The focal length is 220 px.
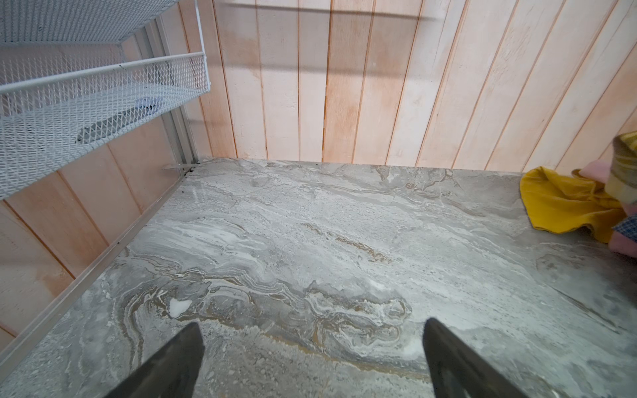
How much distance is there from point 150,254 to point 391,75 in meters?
0.444

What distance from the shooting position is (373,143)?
456 millimetres

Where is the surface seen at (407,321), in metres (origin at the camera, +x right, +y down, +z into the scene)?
(0.089, 0.103, 0.209)

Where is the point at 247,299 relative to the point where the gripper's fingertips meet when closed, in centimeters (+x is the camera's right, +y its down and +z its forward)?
(-6.4, 3.8, 12.8)

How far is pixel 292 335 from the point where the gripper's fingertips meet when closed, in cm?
11.9

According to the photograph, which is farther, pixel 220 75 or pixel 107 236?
pixel 220 75

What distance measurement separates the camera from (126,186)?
0.348m

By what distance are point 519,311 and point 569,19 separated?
427mm

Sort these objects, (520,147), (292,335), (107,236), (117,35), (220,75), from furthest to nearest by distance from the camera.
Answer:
1. (520,147)
2. (220,75)
3. (107,236)
4. (117,35)
5. (292,335)

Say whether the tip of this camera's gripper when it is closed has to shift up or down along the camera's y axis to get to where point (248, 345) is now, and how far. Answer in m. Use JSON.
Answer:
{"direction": "down", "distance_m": 0.062}

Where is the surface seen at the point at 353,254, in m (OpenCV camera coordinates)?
(0.049, 0.057, 0.269)

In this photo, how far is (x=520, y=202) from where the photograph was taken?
36.0 centimetres

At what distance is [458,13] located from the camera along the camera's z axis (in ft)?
1.132

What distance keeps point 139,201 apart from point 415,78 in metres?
0.512

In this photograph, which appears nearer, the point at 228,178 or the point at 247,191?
the point at 247,191

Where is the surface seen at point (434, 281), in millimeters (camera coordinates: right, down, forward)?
(133, 79, 243)

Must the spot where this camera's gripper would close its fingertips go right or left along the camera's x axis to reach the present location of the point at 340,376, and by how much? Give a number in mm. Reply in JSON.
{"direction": "right", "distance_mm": 23}

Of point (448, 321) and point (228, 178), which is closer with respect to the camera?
point (448, 321)

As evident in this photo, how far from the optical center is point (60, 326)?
7.81 inches

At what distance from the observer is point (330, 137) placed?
1.488 ft

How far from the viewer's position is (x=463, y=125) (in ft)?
1.411

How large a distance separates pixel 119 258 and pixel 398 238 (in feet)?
1.108

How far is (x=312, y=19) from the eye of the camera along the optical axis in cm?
35.7

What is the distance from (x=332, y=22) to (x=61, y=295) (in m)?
0.511

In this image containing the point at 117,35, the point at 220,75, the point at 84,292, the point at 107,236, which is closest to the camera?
the point at 84,292

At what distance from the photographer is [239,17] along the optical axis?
359 mm

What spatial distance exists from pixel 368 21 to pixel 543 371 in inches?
17.57
